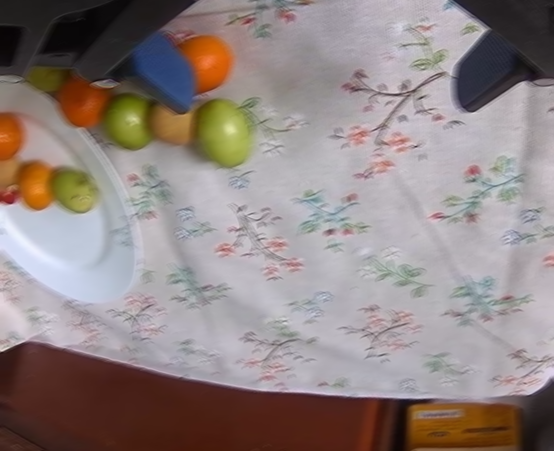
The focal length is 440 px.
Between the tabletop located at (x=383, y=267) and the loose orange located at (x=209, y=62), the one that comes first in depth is the loose orange.
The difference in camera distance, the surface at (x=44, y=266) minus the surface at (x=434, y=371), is 55 millimeters.
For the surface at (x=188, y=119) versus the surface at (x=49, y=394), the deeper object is the surface at (x=49, y=394).
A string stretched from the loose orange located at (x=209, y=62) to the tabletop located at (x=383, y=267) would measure 157 millimeters.
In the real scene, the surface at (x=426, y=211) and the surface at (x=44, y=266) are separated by 326 millimeters, point to point.
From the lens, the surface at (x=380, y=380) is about 327 millimeters away.
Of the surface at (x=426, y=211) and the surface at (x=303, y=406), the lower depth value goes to the surface at (x=426, y=211).
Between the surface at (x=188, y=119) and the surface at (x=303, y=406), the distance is 255 millimeters.
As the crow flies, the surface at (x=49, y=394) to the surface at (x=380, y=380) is 334 millimeters.
